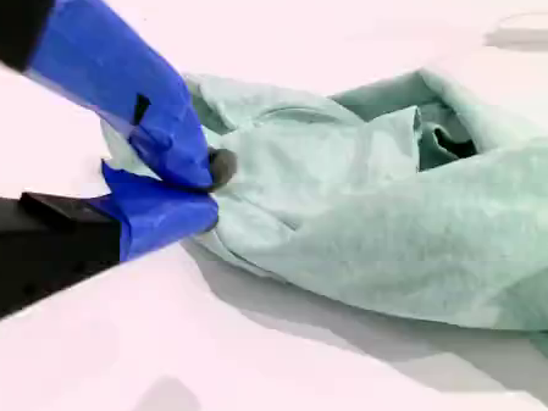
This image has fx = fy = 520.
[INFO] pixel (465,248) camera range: 12.5 cm
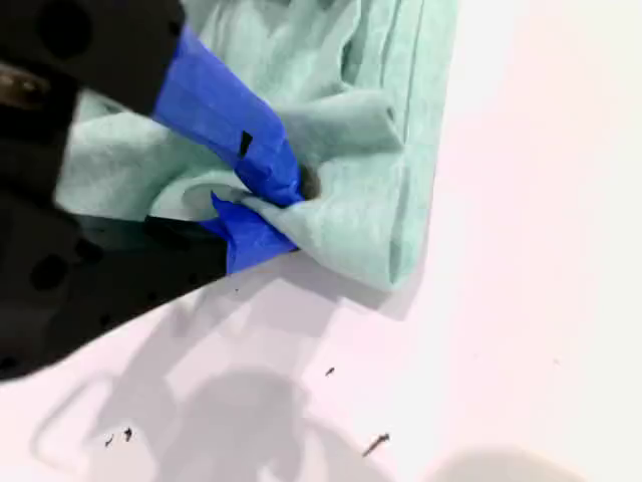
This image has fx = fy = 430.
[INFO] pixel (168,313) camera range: 16.0 cm
